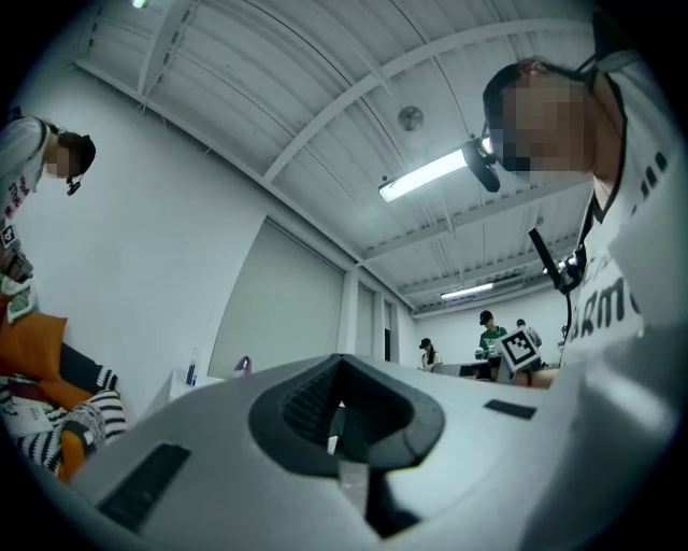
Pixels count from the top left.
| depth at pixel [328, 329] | 214 cm |
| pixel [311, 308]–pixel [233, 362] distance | 107 cm |
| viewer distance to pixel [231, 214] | 134 cm |
